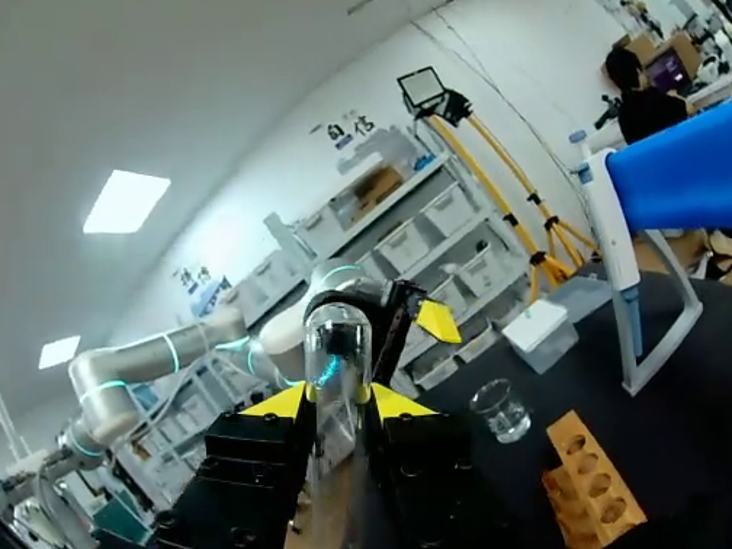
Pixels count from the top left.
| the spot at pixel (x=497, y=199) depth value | 161.3 centimetres |
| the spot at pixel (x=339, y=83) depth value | 228.8 centimetres |
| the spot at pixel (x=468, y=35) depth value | 205.0 centimetres |
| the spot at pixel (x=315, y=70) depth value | 207.6 centimetres |
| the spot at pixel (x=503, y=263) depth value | 196.1 centimetres |
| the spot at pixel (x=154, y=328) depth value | 285.9 centimetres |
